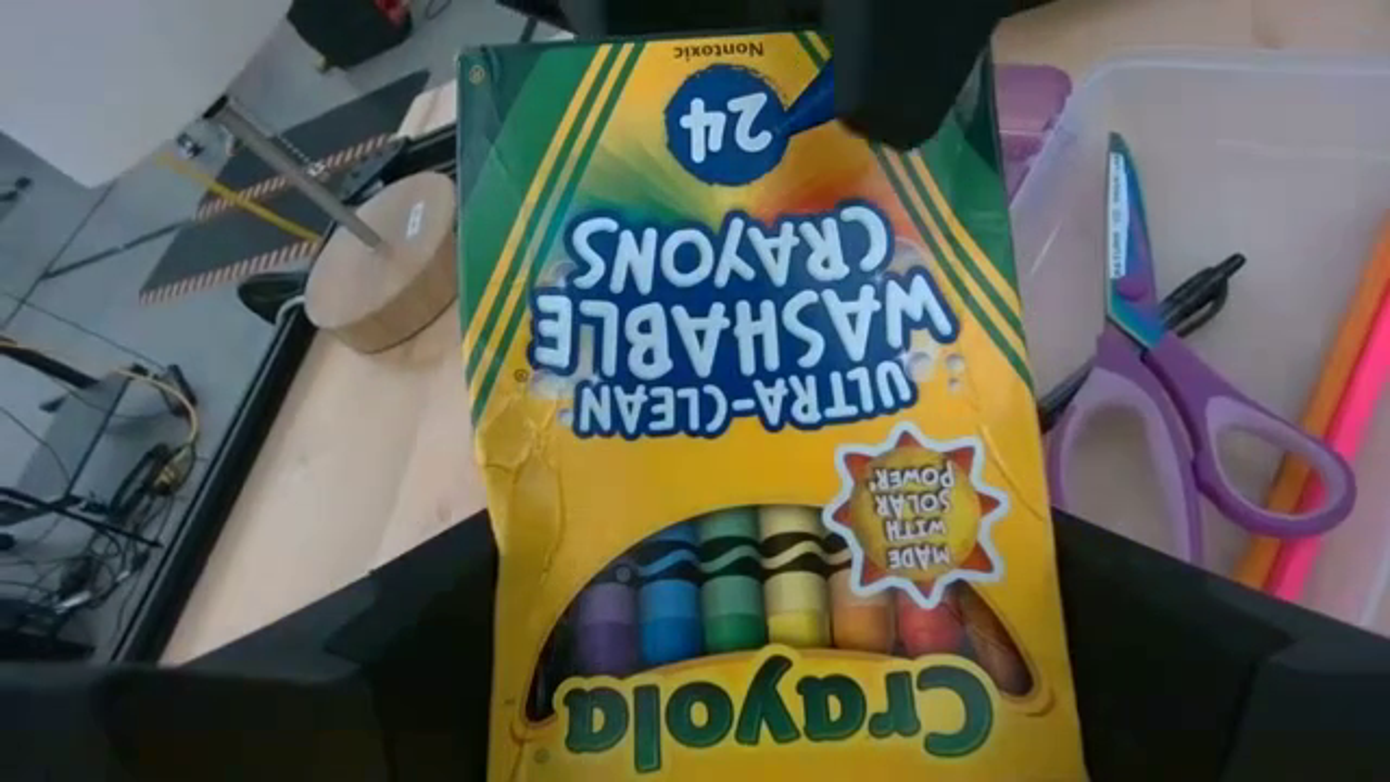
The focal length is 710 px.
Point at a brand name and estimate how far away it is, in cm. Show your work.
Pixel: (706, 326)
Opposite edges: (529, 328), (955, 312)
Span in pixels = √((955 - 529)² + (328 - 312)²) = 426 px
Actual span ≈ 5.2 cm
Distance = focal length × actual span / span in pixels = 710 × 5.2 / 426 = 8.7 cm
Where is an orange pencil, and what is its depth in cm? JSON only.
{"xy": [1291, 478], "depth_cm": 20.6}
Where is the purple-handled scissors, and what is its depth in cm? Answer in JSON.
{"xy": [1152, 379], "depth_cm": 22.2}
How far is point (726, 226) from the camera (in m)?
0.087
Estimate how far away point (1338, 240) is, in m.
0.238
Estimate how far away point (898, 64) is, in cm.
7.0
